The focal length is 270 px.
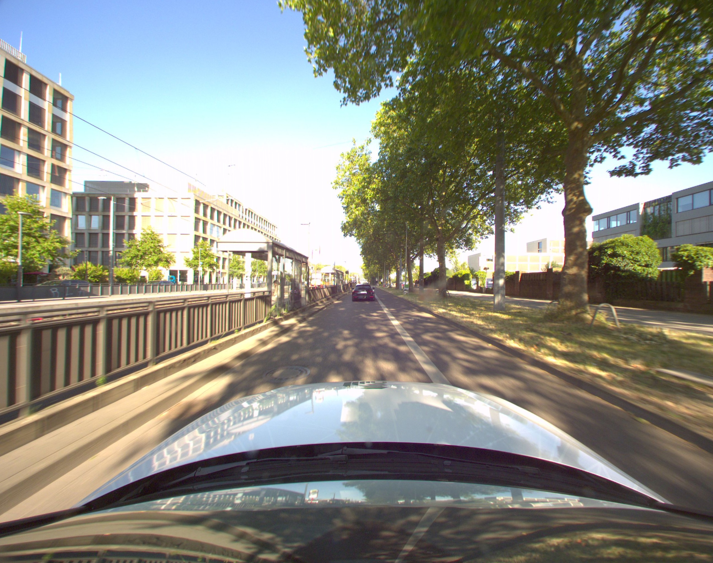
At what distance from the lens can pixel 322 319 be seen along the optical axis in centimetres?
1122

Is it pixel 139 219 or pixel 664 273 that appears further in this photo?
pixel 139 219

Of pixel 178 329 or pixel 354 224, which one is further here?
pixel 354 224

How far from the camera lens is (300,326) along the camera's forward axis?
9.39 meters

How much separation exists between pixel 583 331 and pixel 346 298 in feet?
62.8

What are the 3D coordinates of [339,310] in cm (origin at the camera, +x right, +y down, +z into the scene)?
(-119, 164, 1463)

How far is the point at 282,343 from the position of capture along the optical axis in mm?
6759

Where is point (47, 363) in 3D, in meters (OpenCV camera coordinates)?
(-3.07, 0.81, 2.61)

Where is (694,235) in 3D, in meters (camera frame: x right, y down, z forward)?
(50.03, -6.62, 40.08)

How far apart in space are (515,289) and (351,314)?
21.6 m

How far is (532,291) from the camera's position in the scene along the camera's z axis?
24164mm

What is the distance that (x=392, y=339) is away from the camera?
699cm

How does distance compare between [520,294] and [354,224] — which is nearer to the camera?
[354,224]

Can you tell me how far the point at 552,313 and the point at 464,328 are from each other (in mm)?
3207

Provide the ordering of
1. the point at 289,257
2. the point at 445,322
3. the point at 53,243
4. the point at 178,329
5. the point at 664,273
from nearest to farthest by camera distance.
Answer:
the point at 178,329, the point at 445,322, the point at 289,257, the point at 664,273, the point at 53,243

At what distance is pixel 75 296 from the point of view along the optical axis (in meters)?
16.7

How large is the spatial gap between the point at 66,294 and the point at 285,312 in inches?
636

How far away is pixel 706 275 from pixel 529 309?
719 centimetres

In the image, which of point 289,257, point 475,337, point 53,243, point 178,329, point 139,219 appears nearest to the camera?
point 178,329

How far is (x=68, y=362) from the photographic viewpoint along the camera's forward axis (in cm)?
280

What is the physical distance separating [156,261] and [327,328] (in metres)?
37.7

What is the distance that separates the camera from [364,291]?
20507 mm

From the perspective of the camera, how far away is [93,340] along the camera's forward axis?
3061 mm
